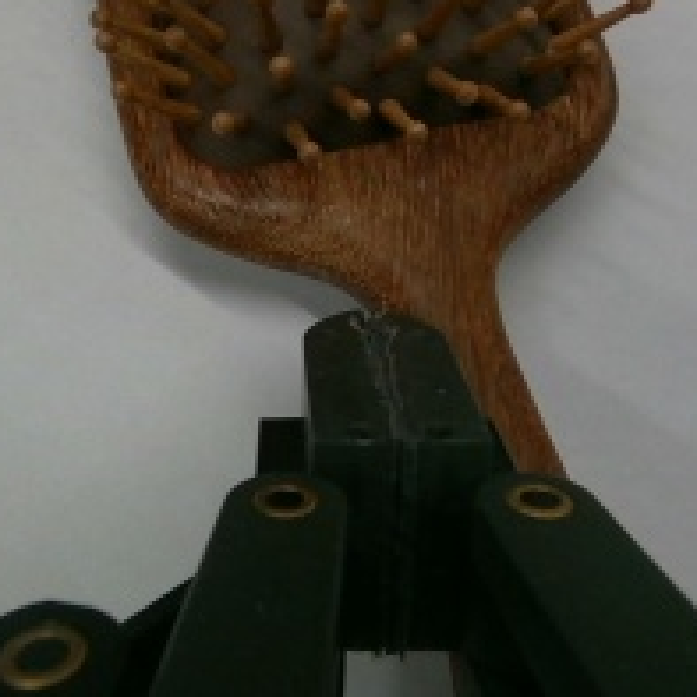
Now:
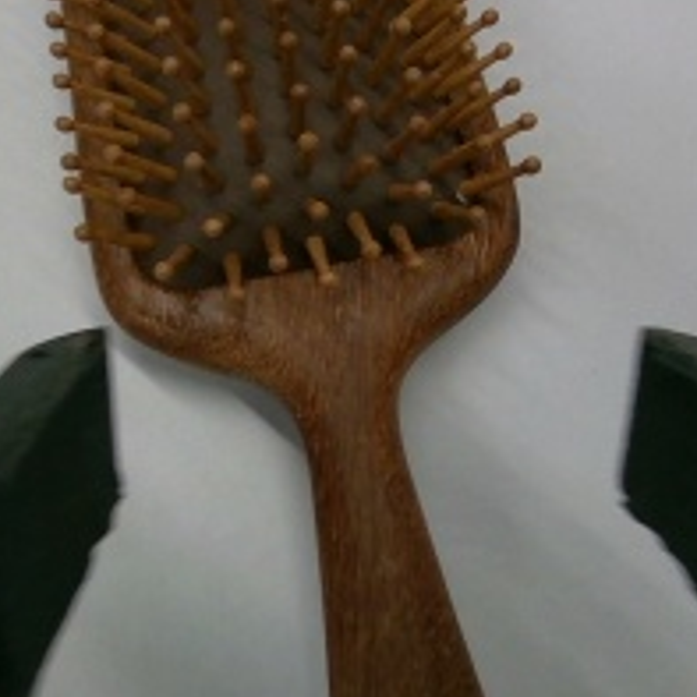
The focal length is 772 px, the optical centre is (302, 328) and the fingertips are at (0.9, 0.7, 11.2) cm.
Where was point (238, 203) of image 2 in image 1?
[299, 61]
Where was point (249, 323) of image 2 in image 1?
[317, 203]
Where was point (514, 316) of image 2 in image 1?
[610, 203]
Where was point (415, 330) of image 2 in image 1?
[512, 204]
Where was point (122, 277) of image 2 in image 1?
[163, 157]
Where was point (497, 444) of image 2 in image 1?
[606, 340]
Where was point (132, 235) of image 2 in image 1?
[175, 102]
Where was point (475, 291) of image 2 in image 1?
[575, 161]
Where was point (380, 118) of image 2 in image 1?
out of view
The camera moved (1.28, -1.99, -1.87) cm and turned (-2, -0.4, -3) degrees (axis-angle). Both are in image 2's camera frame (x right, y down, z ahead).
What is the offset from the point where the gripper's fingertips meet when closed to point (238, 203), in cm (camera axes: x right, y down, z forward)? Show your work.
Match in image 1: (299, 61)
Lens distortion: small
Without the rotation = (299, 61) rotated by (2, 0.4, 3) degrees = (319, 31)
Disparity in y = 31 - 203 = -172 px
Pixels from centre = 31 - 328 = -297 px
Depth = (focal length * move down - pixels from centre * move ahead) / disparity = (772 * (-1.99) - (-297) * (-1.87)) / (-172) = (-1536.28 - 555.39) / (-172) = -2091.67 / (-172) = 12.2 cm
Right of the camera = (x - centre x) * depth / focal length = (238 - 302) * 12.2 / 772 = -1.0 cm
Down from the camera = (y - centre y) * depth / focal length = (203 - 328) * 12.2 / 772 = -2.0 cm
Offset = (right, down, depth) - fingertips = (-1.0, -2.0, 12.2) - (0.9, 0.7, 11.2) = (-1.9, -2.7, 1.0) cm
Between the fingers? no
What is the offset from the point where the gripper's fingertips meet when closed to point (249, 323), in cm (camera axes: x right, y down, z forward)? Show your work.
Match in image 1: (317, 203)
Lens distortion: small
Without the rotation = (317, 203) rotated by (2, 0.4, 3) degrees = (330, 176)
Disparity in y = 176 - 323 = -147 px
Pixels from centre = 176 - 328 = -152 px
Depth = (focal length * move down - pixels from centre * move ahead) / disparity = (772 * (-1.99) - (-152) * (-1.87)) / (-147) = (-1536.28 - 284.24) / (-147) = -1820.52 / (-147) = 12.4 cm
Right of the camera = (x - centre x) * depth / focal length = (249 - 302) * 12.4 / 772 = -0.9 cm
Down from the camera = (y - centre y) * depth / focal length = (323 - 328) * 12.4 / 772 = -0.1 cm
Offset = (right, down, depth) - fingertips = (-0.9, -0.1, 12.4) - (0.9, 0.7, 11.2) = (-1.8, -0.8, 1.2) cm
Between the fingers? maybe
